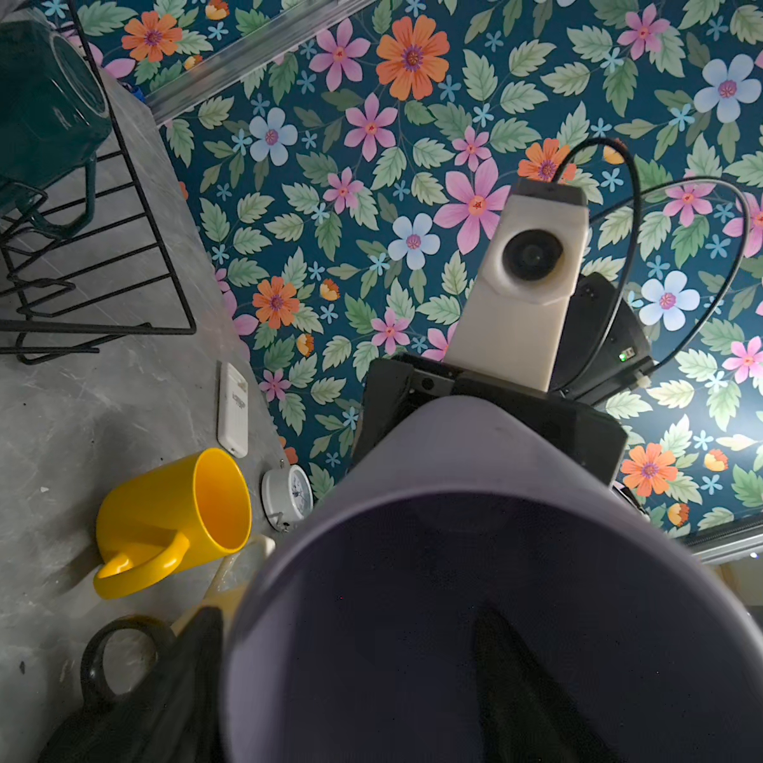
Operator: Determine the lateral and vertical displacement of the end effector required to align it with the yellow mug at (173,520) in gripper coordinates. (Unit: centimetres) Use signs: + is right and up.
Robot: -12.6, -13.4
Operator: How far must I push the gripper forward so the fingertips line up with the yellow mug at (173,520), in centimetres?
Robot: 17.8
